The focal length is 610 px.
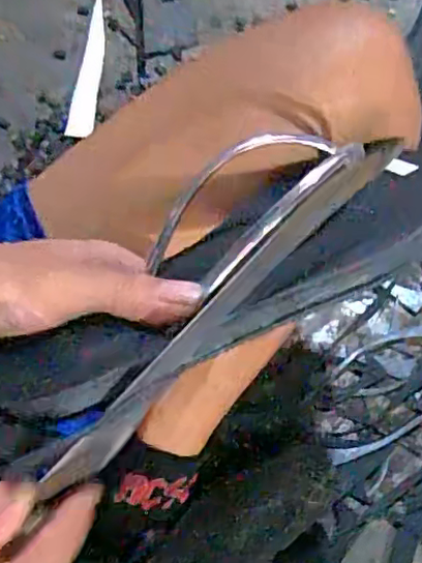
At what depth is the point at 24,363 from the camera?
1.020 feet

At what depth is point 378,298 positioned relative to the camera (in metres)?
0.594

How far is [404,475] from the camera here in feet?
1.693

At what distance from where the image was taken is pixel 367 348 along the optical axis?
0.570 meters

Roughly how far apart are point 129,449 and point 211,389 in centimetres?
7.0

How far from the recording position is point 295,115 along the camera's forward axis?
13.65 inches

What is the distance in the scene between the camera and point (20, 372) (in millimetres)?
311

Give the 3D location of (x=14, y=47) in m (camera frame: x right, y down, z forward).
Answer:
(-0.190, -0.231, 0.732)

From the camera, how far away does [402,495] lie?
0.509 m

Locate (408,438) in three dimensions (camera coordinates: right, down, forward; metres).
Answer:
(0.183, 0.146, 0.529)

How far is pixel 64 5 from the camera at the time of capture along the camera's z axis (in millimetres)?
750

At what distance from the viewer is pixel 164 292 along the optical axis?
272 mm

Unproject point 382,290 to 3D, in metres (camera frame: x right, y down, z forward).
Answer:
(0.172, 0.010, 0.595)
